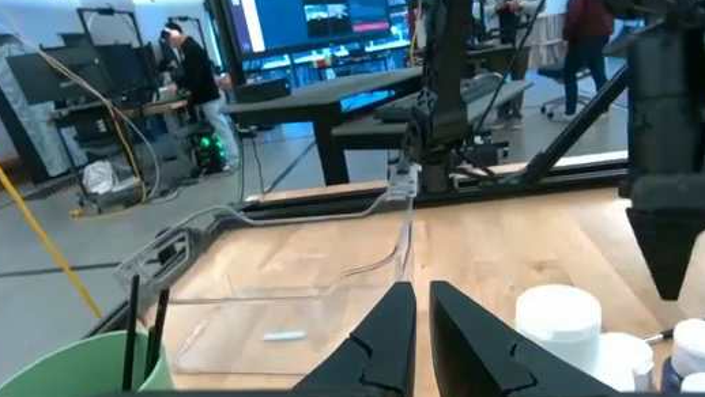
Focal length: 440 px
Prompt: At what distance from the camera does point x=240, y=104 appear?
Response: 132.8 centimetres

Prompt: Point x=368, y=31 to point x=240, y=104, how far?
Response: 50.1 centimetres

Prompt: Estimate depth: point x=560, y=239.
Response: 51.4 centimetres

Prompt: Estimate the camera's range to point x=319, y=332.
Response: 43.1 centimetres

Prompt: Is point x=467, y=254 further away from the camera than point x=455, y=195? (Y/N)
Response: N

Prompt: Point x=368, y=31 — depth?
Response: 149.4 centimetres

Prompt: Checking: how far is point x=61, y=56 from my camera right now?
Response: 389.7 centimetres

